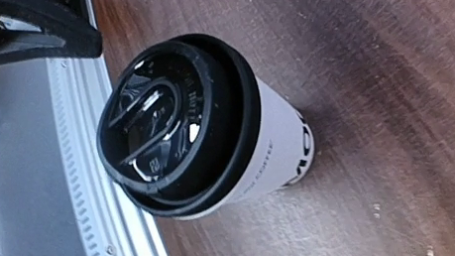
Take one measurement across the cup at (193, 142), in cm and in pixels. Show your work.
True size ≈ 7.8 cm
Edge pixels: (135, 202), (257, 79)
Size in the image = √((257 - 135)² + (202 - 79)²) = 173 px
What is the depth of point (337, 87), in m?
0.233
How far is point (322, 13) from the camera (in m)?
0.245
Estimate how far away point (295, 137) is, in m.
0.194
